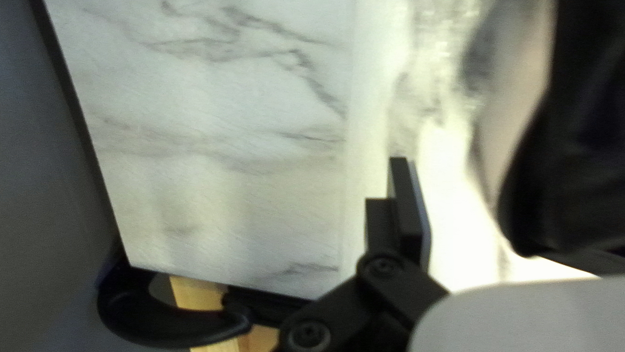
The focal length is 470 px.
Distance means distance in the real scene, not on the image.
Tell me how far it is between the point at (x=454, y=289) and the point at (x=9, y=348). Tell me briefly. -> About 27.2cm apart.
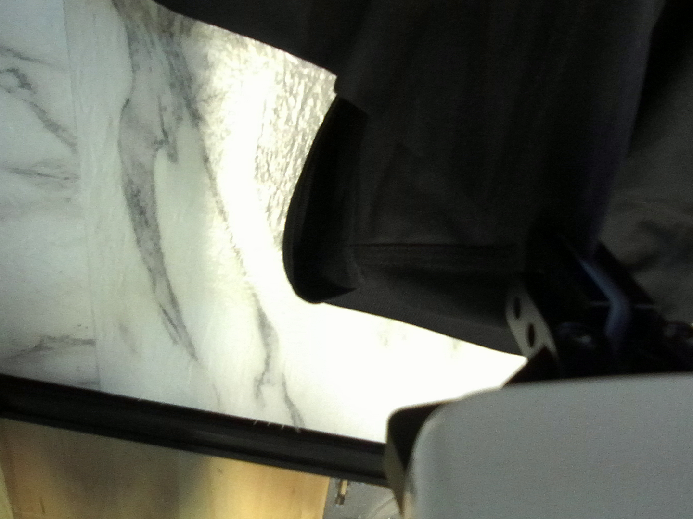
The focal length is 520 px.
Tell me how far it is between the point at (x=93, y=298) and the point at (x=426, y=392). Tell me briefly. -> About 19.7cm apart.
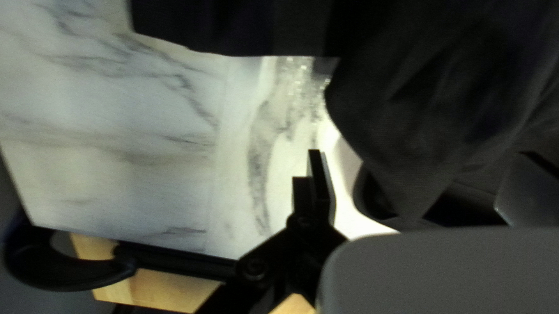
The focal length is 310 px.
Tell me how far it is between the black curved handle at pixel (x=64, y=262) and the t-shirt at pixel (x=454, y=81). Tell me briefly. -> About 33.8cm apart.
